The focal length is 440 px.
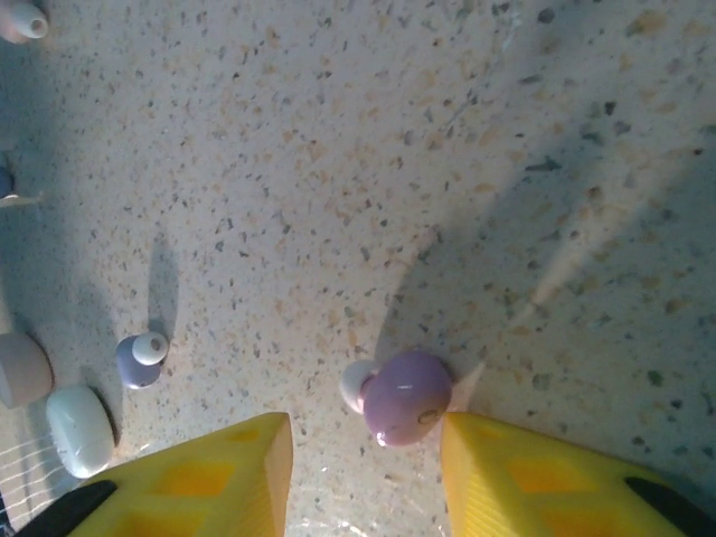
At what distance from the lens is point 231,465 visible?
6.9 centimetres

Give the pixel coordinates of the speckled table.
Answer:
(448, 169)

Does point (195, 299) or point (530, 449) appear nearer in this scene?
point (530, 449)

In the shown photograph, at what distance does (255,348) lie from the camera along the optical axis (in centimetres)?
13.4

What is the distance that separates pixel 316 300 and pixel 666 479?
7.9 centimetres

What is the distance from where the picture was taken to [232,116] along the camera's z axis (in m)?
0.119

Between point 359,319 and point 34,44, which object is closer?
point 359,319

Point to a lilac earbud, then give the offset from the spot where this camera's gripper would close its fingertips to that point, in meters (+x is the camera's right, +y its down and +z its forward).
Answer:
[139, 361], offset (-0.086, -0.001, 0.073)

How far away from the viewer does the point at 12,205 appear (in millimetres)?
266

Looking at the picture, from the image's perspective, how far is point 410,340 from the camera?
9.7 cm

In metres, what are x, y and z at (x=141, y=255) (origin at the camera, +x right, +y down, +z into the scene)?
(-0.085, -0.007, 0.170)

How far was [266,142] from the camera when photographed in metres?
0.112

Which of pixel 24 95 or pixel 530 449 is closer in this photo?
pixel 530 449

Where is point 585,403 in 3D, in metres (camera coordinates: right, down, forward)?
(0.039, 0.023, 0.075)

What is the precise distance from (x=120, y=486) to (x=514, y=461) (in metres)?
0.060

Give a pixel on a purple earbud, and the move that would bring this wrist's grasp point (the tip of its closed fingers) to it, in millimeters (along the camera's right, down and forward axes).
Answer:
(404, 396), offset (8, -9, -4)

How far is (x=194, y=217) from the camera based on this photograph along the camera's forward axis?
0.462 feet

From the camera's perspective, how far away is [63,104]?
0.617 ft

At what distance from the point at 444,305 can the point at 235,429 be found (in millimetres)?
47

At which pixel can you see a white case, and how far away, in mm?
(81,429), 217 mm

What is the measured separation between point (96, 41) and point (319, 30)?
11.2 cm

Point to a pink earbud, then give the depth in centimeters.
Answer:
(22, 20), 17.5 centimeters
